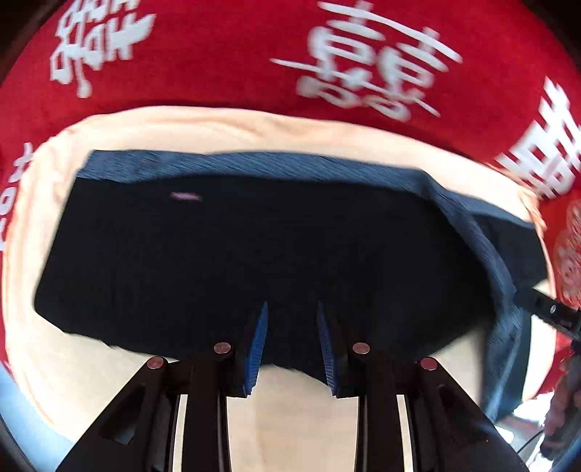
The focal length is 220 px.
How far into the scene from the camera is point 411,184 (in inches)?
10.31

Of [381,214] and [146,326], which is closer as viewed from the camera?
[146,326]

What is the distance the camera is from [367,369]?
62mm

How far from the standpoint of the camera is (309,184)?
0.805 feet

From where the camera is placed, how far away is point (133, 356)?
169mm

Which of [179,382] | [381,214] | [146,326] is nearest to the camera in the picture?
[179,382]

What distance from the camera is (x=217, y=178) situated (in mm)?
234

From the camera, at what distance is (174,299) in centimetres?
19.2

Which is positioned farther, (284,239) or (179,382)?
(284,239)

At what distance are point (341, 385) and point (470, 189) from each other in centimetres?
40.6

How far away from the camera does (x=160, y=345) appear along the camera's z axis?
17.7 centimetres

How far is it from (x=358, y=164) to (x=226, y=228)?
0.170 m

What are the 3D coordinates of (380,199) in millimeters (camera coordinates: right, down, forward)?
(106, -55, 251)

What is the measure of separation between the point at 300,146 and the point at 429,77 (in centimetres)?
19.9

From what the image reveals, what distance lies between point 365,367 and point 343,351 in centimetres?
1.3

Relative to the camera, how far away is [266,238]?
0.222 meters

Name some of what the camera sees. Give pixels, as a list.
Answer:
- lighter blue ribbed band [254, 163]
- cream cloth [217, 127]

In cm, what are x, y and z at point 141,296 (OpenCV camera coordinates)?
(-15.1, 5.1, 18.6)
